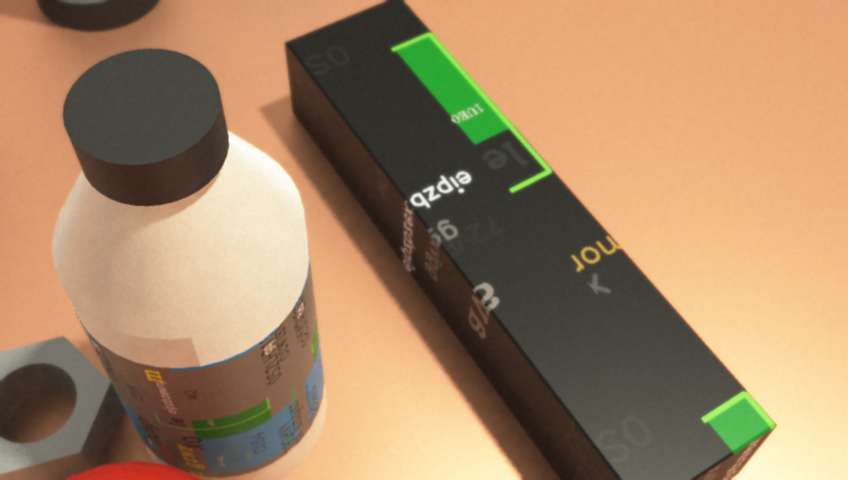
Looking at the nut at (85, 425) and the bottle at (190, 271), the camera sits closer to the bottle.
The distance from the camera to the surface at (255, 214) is 21.2 cm.
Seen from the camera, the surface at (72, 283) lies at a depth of 21.4 cm.
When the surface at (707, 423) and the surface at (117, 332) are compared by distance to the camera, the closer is the surface at (117, 332).
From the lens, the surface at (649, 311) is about 28.6 cm away.
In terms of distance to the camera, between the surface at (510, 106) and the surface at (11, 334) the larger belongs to the surface at (510, 106).
